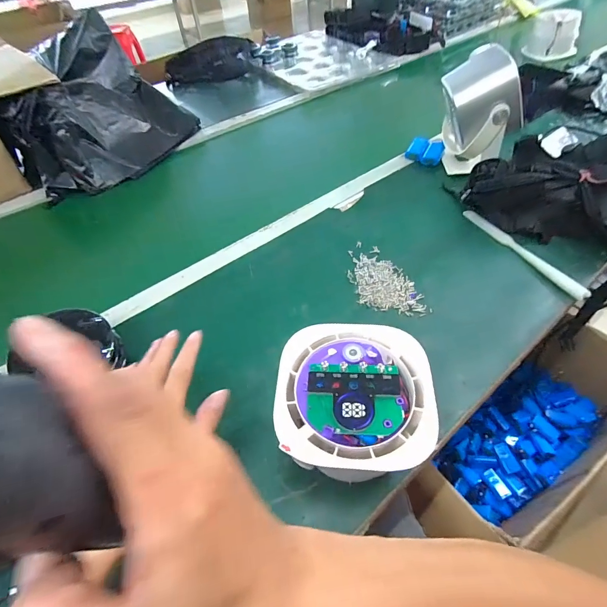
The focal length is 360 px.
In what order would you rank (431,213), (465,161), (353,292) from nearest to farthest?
1. (353,292)
2. (431,213)
3. (465,161)

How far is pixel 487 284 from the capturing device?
546 mm

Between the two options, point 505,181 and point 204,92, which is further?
point 204,92

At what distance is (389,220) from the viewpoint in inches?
25.58

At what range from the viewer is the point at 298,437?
0.301m

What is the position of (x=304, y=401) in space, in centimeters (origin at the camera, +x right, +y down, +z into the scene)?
(0.1, 8.8, 32.1)

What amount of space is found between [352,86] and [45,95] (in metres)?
0.852

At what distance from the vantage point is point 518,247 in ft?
1.838

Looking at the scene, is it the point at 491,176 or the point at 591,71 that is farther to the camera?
the point at 591,71

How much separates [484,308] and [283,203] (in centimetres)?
94.3

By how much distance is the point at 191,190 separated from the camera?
109.3 cm

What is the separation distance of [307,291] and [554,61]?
3.927 feet

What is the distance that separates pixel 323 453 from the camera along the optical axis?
0.293 meters

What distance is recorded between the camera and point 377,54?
1158 millimetres

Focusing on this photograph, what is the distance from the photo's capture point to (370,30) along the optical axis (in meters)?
1.228

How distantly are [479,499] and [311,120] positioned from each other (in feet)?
3.930

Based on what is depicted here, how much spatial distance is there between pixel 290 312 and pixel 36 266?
63.1 cm

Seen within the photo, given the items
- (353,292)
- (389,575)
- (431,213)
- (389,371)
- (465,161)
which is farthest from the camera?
(465,161)

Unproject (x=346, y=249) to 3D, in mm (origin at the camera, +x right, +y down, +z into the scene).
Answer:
(72, -90, 588)

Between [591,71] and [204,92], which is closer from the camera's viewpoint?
[591,71]

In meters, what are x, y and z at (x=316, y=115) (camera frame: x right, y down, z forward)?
(0.044, -0.626, 1.189)

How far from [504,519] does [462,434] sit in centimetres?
19.6

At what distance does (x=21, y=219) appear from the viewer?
2.380 feet
